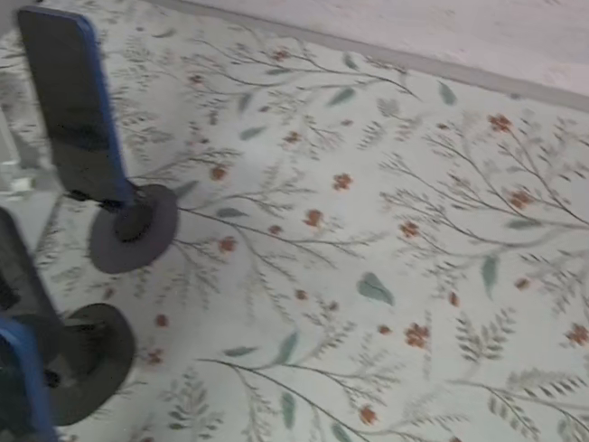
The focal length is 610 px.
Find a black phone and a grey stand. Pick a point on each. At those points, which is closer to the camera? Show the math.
Black phone: pixel (60, 42), depth ≈ 42.6 cm
Grey stand: pixel (132, 239), depth ≈ 53.0 cm
Depths: 42.6 < 53.0
Closer to the camera: black phone
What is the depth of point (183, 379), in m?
0.445
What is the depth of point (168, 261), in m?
0.512
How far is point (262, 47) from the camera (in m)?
0.664
